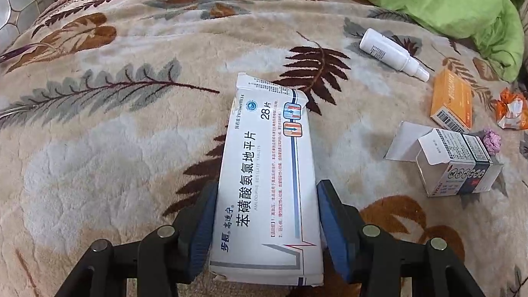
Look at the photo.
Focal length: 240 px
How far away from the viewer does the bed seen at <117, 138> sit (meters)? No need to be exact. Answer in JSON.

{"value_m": 0.13}

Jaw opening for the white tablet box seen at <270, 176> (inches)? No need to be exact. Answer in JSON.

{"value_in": 2}

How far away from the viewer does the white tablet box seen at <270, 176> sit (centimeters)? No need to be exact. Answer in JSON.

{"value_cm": 12}

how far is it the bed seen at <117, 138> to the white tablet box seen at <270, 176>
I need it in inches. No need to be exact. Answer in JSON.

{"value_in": 4}

